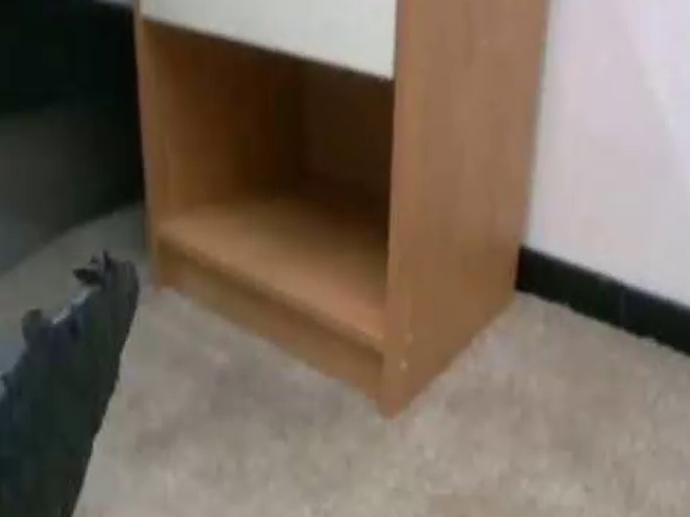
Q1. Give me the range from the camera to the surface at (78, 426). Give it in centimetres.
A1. Around 10.6cm.

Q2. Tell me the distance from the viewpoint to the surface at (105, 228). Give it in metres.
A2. I'd say 1.118m.

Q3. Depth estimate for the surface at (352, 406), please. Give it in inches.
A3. 30.4in, roughly.

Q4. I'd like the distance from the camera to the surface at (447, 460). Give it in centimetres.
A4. 70.6cm.

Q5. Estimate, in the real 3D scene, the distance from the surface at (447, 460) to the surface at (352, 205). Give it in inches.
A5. Around 16.0in, point to point.

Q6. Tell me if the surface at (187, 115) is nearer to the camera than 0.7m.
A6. no

